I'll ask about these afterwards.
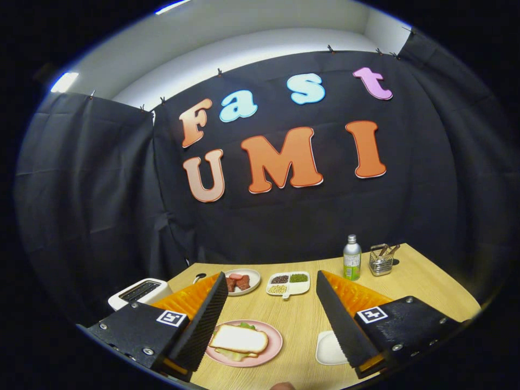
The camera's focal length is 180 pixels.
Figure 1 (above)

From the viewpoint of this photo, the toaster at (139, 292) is 35.4 centimetres away.
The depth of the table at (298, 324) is 34.8 centimetres.
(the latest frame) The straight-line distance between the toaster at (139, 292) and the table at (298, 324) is 47.5 centimetres.
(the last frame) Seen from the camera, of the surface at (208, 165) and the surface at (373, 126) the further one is the surface at (208, 165).
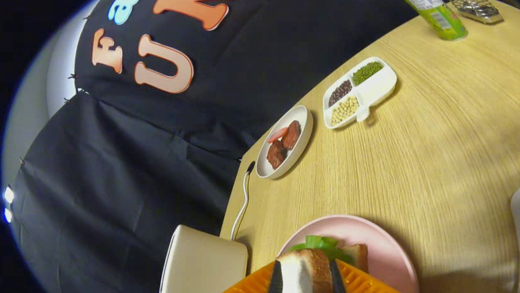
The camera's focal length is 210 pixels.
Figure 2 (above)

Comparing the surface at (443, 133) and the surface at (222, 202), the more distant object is the surface at (222, 202).
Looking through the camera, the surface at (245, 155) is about 85.1 centimetres away.
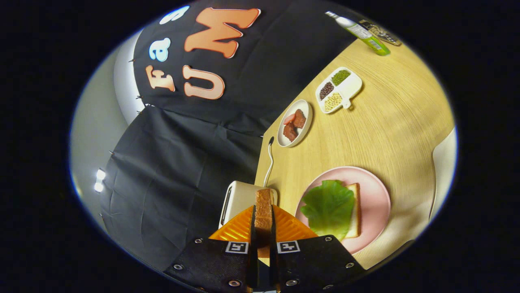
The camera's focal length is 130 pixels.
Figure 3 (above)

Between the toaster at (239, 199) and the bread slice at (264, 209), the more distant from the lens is the toaster.
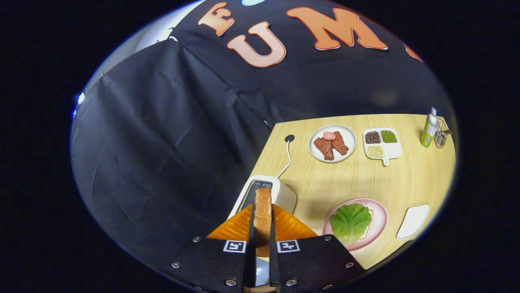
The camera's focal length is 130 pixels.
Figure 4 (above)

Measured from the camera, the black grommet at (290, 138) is 69.3 centimetres away.
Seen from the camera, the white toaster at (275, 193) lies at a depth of 32.6 centimetres.
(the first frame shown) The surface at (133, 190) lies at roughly 101.4 centimetres from the camera.
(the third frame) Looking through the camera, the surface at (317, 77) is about 45.2 centimetres away.
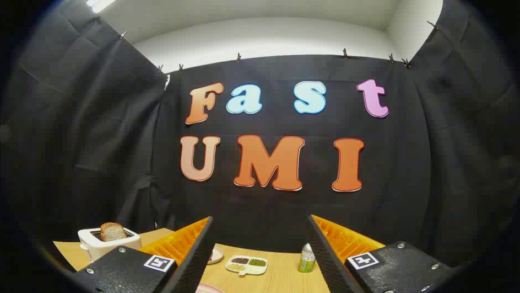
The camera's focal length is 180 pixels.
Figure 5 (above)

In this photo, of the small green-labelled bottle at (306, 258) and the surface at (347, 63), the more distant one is the surface at (347, 63).
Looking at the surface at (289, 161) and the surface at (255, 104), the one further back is the surface at (255, 104).
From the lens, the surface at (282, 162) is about 94.5 centimetres away.
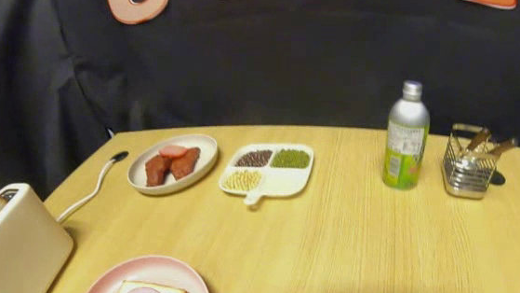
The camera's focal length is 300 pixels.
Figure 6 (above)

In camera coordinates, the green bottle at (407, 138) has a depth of 42.1 centimetres.
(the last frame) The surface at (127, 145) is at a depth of 86.2 centimetres.
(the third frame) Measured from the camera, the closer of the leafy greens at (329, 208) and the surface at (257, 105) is the leafy greens at (329, 208).
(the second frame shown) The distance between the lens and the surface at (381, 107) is 26.9 centimetres.
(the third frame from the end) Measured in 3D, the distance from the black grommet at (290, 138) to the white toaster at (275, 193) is 43.3 centimetres.
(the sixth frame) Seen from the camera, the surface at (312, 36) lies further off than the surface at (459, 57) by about 12.7 centimetres.
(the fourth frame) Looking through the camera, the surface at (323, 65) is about 46.3 centimetres away.
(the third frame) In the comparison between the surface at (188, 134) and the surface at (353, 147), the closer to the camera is the surface at (353, 147).
